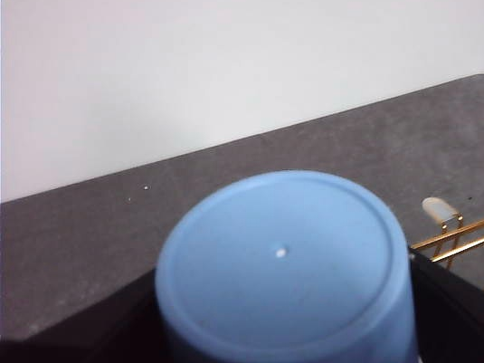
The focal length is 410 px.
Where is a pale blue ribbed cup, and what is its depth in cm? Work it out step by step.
Location: (282, 283)
Opposite edges: (156, 281), (410, 281)
Size in pixels = 410 − 156 = 254 px
True size ≈ 5.5 cm
Depth = focal length × true size ÷ size in pixels = 410 × 5.5 ÷ 254 = 8.9 cm
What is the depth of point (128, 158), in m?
0.60
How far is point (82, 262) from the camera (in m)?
0.47
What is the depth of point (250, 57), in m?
0.61
